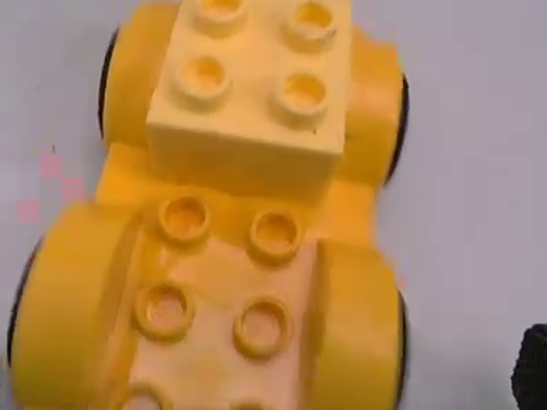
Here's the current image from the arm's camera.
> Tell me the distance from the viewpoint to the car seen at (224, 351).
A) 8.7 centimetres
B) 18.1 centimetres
A)
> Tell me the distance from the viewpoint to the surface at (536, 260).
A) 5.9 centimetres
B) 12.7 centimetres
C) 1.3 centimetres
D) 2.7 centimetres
B)
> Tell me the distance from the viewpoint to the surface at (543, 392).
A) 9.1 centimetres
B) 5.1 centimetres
A)
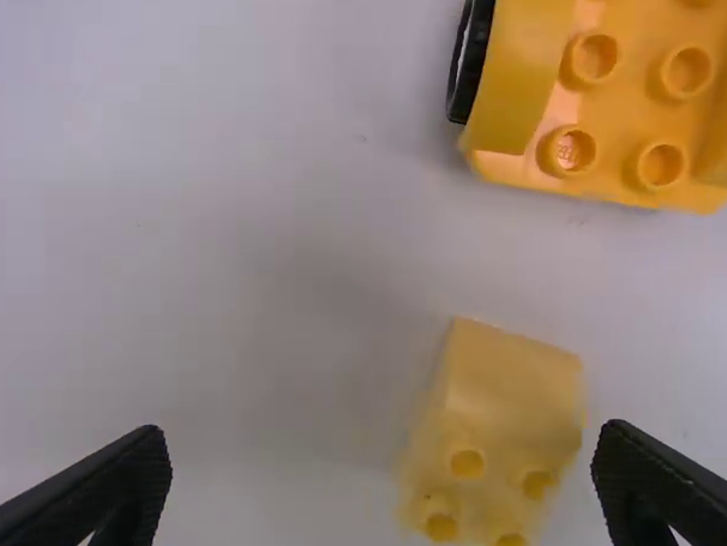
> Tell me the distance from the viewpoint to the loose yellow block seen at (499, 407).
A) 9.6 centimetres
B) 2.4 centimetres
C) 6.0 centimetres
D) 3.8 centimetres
A)
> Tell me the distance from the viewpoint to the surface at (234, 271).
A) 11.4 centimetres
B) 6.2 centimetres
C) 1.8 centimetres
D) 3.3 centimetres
A)
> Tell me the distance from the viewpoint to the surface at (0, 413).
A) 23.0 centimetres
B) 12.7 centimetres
B)
